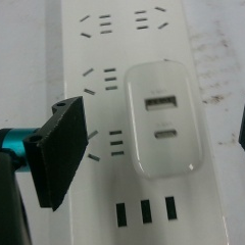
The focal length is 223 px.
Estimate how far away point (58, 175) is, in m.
0.08
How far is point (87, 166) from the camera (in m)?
0.13
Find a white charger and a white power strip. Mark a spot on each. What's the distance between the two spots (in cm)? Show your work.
White charger: pixel (165, 119), depth ≈ 13.6 cm
White power strip: pixel (134, 46), depth ≈ 14.9 cm
Difference across the image ≈ 5.3 cm
Depth difference = 14.9 - 13.6 = 1.3 cm
Distance = √(difference across the image² + depth difference²) = √(5.3² + 1.3²) = 5.5 cm
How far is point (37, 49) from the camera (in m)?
0.18
